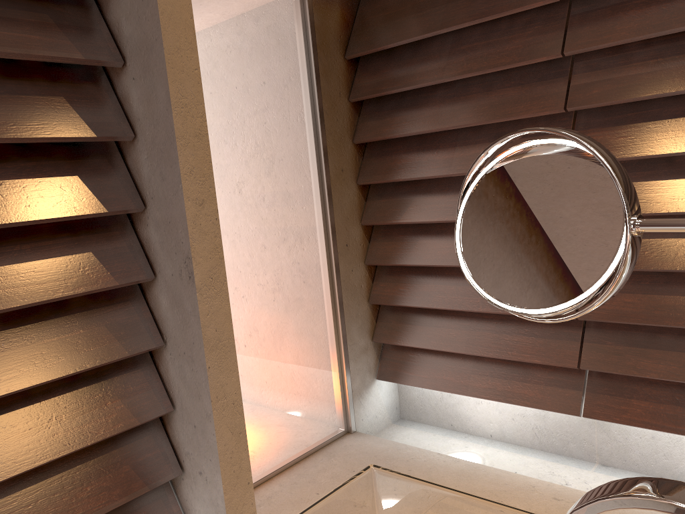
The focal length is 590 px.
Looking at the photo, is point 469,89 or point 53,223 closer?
point 53,223

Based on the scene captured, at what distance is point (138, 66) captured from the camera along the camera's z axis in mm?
1523

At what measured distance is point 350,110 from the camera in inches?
107

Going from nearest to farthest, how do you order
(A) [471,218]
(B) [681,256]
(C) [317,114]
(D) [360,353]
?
(A) [471,218]
(B) [681,256]
(C) [317,114]
(D) [360,353]

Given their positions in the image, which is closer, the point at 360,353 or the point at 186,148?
the point at 186,148

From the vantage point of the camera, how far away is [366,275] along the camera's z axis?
283 cm

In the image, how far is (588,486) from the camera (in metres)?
2.25

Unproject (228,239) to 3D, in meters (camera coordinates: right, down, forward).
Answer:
(-0.43, -0.07, 2.25)

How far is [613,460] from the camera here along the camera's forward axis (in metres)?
2.36

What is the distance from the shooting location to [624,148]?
200 centimetres

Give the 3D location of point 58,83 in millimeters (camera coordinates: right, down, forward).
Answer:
(-717, -437, 1499)

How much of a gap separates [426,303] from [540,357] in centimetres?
54

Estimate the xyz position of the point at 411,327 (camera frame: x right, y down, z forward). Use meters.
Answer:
(0.32, 0.33, 2.74)

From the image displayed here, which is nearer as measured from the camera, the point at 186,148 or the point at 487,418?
the point at 186,148

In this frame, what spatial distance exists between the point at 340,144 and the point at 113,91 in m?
1.24

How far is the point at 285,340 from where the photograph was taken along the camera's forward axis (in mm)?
2478

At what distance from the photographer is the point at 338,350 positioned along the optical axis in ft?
8.93

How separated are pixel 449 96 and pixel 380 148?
0.42m

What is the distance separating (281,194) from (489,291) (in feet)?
6.36

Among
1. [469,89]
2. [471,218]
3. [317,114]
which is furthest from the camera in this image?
[317,114]

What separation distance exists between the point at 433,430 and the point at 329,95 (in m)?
1.65

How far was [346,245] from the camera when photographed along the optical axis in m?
2.72

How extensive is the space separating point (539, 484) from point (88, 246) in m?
1.74
